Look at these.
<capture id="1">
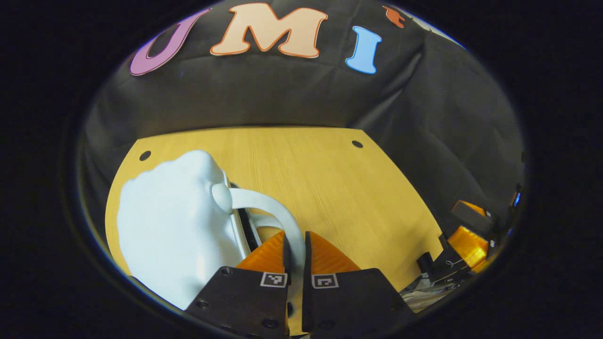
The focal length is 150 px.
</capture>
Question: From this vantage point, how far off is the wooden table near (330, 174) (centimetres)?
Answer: 44.7 centimeters.

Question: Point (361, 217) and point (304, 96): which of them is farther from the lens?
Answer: Point (304, 96).

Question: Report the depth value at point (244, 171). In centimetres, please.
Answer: 38.9 centimeters.

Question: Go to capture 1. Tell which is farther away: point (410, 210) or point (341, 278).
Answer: Point (410, 210).

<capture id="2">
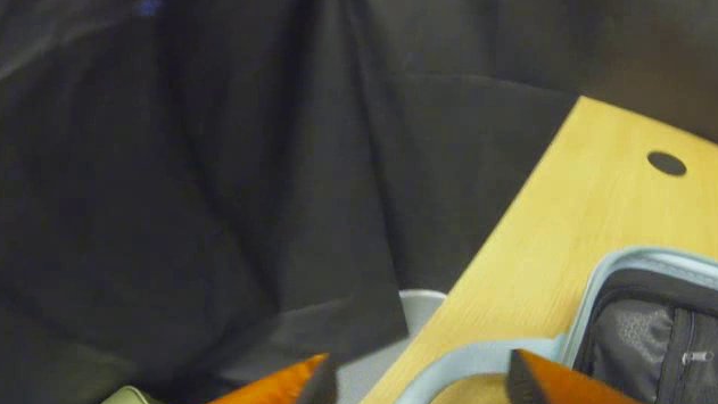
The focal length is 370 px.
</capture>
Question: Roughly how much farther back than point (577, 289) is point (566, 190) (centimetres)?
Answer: 8.8 centimeters.

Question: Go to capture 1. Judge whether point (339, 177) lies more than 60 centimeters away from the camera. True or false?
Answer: False.

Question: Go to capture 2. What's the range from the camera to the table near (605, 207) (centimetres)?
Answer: 29.4 centimeters.

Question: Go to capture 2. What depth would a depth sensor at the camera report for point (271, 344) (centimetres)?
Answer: 80.0 centimeters.

